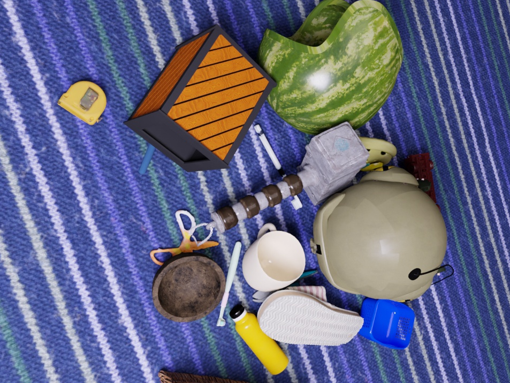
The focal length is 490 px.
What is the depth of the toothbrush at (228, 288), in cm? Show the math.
Edge pixels: (238, 241), (220, 326)
True size across the view: about 15.8 cm
Size in the image = sqrt((238 - 220)^2 + (326 - 241)^2) = 87 px
Distance from the camera = focal length * true size / size in the image = 490 * 15.8 / 87 = 89.0 cm
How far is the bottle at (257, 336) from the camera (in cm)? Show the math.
Edge pixels: (233, 306), (283, 370)
True size across the view: about 14.8 cm
Size in the image = sqrt((283 - 233)^2 + (370 - 306)^2) = 81 px
Distance from the camera = focal length * true size / size in the image = 490 * 14.8 / 81 = 89.5 cm
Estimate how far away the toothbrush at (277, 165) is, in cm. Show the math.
Edge pixels: (256, 124), (299, 208)
True size across the view: about 18.5 cm
Size in the image = sqrt((299 - 256)^2 + (208 - 124)^2) = 94 px
Distance from the camera = focal length * true size / size in the image = 490 * 18.5 / 94 = 96.4 cm
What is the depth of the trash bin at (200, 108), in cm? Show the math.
Edge pixels: (243, 49), (168, 157)
True size across the view: about 21.6 cm
Size in the image = sqrt((243 - 168)^2 + (157 - 49)^2) = 131 px
Distance from the camera = focal length * true size / size in the image = 490 * 21.6 / 131 = 80.8 cm
